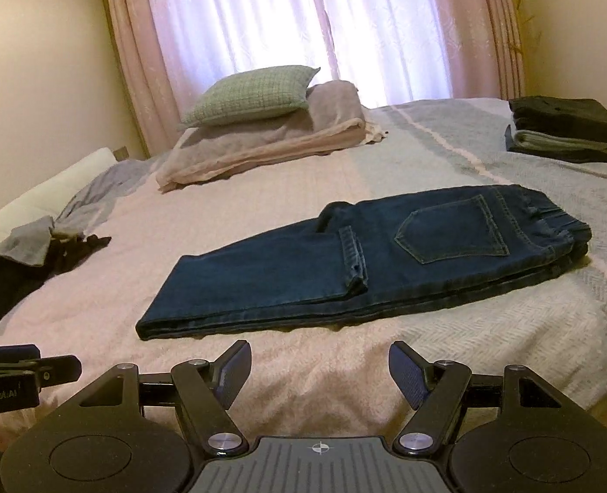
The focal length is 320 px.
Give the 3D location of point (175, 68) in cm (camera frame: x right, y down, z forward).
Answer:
(-89.2, -123.0, 185.8)

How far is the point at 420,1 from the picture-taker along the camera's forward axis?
156.8cm

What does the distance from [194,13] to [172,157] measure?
4.650ft

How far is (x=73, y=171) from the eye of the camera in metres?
1.323

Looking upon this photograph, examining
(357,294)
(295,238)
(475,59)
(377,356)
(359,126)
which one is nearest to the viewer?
(377,356)

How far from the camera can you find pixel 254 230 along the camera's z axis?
61.4 centimetres

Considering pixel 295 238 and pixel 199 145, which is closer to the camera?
pixel 295 238

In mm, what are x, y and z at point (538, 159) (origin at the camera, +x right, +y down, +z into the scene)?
(535, -213, 580)

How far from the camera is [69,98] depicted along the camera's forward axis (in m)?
1.401

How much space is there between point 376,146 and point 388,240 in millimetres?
586

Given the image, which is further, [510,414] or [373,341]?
[373,341]

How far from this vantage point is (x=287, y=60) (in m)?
1.853

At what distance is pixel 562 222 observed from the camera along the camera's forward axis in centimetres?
32.5

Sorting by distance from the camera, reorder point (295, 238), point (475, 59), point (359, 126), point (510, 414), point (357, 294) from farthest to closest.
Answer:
point (475, 59) → point (359, 126) → point (295, 238) → point (357, 294) → point (510, 414)

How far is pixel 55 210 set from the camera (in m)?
1.122

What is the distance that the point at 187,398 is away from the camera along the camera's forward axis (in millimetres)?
71

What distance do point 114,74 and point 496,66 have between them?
2.715 m

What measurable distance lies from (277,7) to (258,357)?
2.135 metres

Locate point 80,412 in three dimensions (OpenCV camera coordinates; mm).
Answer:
(-54, 38, 55)

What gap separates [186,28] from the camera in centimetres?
171.5

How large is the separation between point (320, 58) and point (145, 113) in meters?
1.284

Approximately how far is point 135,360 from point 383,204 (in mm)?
423

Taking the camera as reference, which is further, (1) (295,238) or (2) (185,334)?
(1) (295,238)
